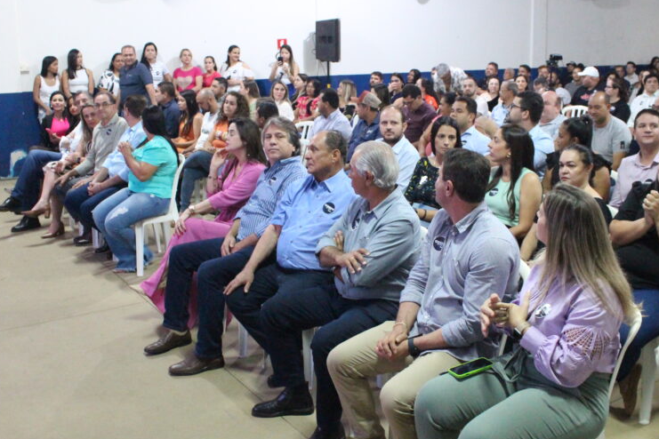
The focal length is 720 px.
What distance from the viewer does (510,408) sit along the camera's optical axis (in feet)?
6.32

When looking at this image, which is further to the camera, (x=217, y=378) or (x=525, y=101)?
(x=525, y=101)

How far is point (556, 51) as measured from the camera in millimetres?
13316

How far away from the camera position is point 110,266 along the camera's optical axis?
16.4ft

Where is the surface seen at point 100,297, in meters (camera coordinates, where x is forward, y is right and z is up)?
(4.43, -1.37, -0.47)

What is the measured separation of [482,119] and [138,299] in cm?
291

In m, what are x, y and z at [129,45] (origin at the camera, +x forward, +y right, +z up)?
(8.99, -2.46, 2.15)

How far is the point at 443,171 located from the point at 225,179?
2.01 m

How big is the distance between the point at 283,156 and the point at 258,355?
980 mm

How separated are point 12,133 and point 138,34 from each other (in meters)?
1.95

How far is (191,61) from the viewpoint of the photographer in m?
9.52

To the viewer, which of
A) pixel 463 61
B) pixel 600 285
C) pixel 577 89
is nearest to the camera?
pixel 600 285

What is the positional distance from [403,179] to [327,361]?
2016 millimetres

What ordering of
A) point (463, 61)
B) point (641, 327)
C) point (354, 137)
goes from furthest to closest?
point (463, 61)
point (354, 137)
point (641, 327)

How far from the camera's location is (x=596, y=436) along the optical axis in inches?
78.1

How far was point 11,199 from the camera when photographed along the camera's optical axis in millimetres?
6056

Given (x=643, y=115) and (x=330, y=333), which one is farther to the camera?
(x=643, y=115)

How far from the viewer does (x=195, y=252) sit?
3.56 metres

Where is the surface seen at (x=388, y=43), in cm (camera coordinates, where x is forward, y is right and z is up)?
(1140, 94, 280)

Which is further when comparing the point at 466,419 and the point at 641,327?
the point at 641,327

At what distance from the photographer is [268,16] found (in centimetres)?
1021

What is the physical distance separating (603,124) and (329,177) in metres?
2.67

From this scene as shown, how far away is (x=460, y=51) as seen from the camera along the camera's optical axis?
12.2m
